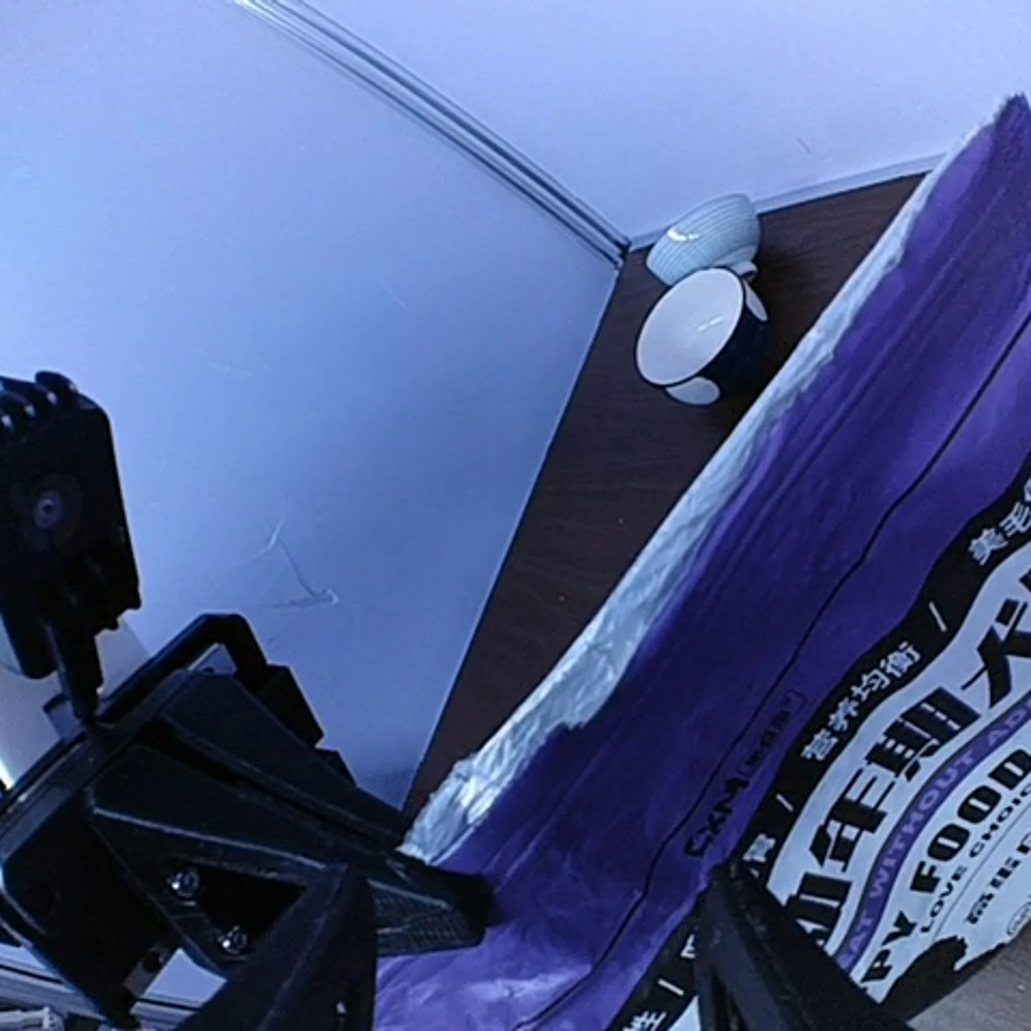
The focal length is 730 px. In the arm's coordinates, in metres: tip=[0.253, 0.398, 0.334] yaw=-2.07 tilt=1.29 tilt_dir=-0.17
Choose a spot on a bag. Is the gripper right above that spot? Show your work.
Bag: pixel (877, 675)
Where the gripper would land: (969, 919)
Gap right in the image ≈ 0.033 m, ignoring height (the point only appears left of the landing spot because of the viewpoint)
Gap up in the image ≈ 0.041 m
Image right, in the arm's axes = (cos(yaw), sin(yaw)) = (cos(-2.07), sin(-2.07)) = (-0.479, -0.878)
Image up, in the arm's axes = (-sin(yaw), cos(yaw)) = (0.878, -0.479)
Move = gap right × image right + gap up × image up = 0.033 × (-0.479, -0.878) + 0.041 × (0.878, -0.479) = (0.020, -0.049) m
Goal = tip + move = (0.253, 0.398) + (0.020, -0.049) = (0.273, 0.349) m
Length of the move = √(0.020² + (-0.049)²) = 0.053 m
Lined up (within 0.02 m)? 0.053 ≥ 0.02, so no
